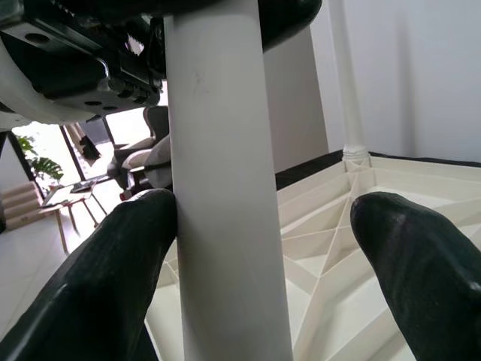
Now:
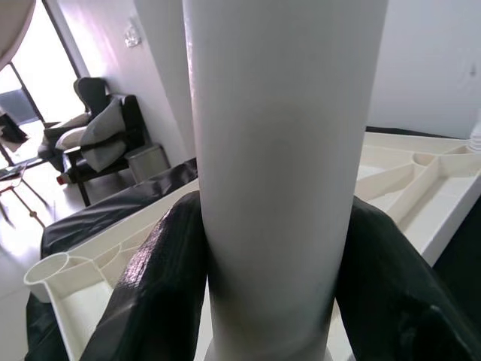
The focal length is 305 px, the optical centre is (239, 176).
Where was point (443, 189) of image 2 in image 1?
out of view
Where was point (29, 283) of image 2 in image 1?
hidden
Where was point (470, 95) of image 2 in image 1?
out of view
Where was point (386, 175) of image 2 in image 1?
[459, 208]
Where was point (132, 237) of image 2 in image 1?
hidden
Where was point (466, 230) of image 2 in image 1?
out of view
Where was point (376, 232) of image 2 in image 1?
on the gripper
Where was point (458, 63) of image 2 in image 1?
out of view
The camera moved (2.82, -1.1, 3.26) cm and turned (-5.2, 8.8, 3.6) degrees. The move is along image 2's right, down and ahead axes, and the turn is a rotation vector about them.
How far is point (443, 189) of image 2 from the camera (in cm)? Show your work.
Match in image 1: out of view, so can't triangulate
Depth ≈ 32.8 cm
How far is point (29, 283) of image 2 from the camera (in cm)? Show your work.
Match in image 1: hidden, so can't triangulate
Depth ≈ 32.6 cm
